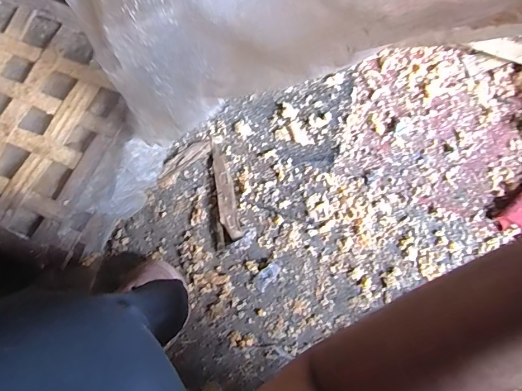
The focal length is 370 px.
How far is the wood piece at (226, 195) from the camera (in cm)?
57.7
